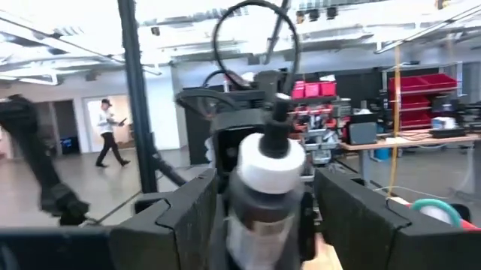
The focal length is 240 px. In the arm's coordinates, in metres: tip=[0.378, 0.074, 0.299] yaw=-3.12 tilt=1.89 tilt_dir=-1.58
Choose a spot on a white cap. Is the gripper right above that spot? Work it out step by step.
White cap: at (269, 175)
Going straight down, the gripper lands at: (266, 178)
Error right in the picture ≈ 0.001 m
Error up in the picture ≈ -0.007 m
Picture right, in the arm's axes = (cos(yaw), sin(yaw)) = (cos(-3.12), sin(-3.12)) = (-1.000, -0.022)
Picture up, in the arm's axes = (-sin(yaw), cos(yaw)) = (0.022, -1.000)
Move = error right × picture right + error up × picture up = 0.001 × (-1.000, -0.022) + (-0.007) × (0.022, -1.000) = (-0.001, 0.007) m
Goal = tip + move = (0.378, 0.074) + (-0.001, 0.007) = (0.377, 0.081) m
Distance to move = √((-0.001)² + 0.007²) = 0.007 m
Lined up (within 0.02 m)? 0.007 < 0.02, so yes
